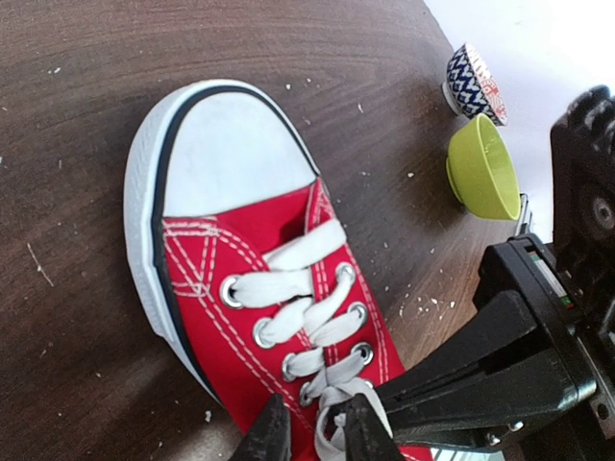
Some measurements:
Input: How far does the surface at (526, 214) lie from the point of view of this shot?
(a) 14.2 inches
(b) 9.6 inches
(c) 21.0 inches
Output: (c) 21.0 inches
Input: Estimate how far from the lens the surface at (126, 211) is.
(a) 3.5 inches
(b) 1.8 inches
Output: (a) 3.5 inches
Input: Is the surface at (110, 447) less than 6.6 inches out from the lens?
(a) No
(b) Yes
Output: (b) Yes
